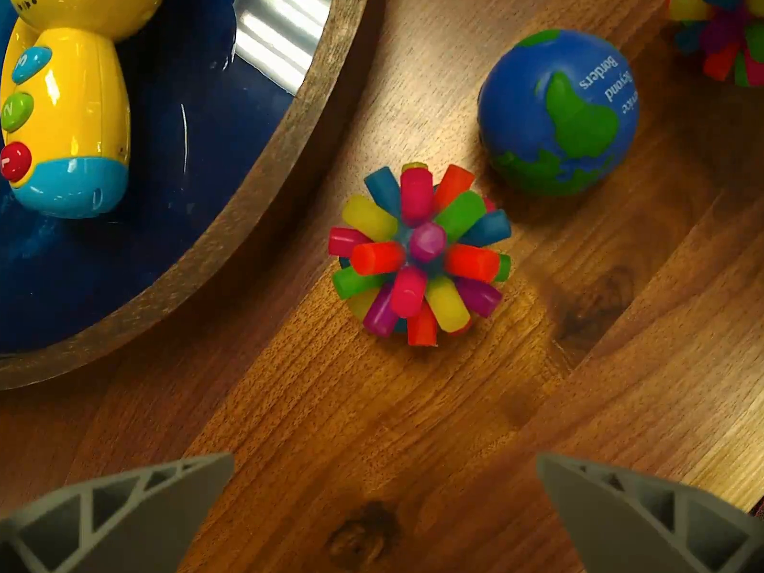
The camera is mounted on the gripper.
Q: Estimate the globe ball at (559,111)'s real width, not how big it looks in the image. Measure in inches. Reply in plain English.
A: A gripper closing on the globe ball at (559,111) needs an opening of about 2.4 in.
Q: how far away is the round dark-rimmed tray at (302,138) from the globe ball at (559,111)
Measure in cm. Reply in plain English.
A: The actual distance between the globe ball at (559,111) and the round dark-rimmed tray at (302,138) is close to 9.7 cm.
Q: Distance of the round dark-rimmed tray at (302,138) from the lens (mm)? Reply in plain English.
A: The camera is separated from the round dark-rimmed tray at (302,138) by 181 mm.
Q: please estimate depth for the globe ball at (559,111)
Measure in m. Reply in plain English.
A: The camera sees the globe ball at (559,111) at a depth of 0.156 m.
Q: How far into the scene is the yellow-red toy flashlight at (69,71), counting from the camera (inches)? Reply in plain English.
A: The depth of the yellow-red toy flashlight at (69,71) is 6.6 in.
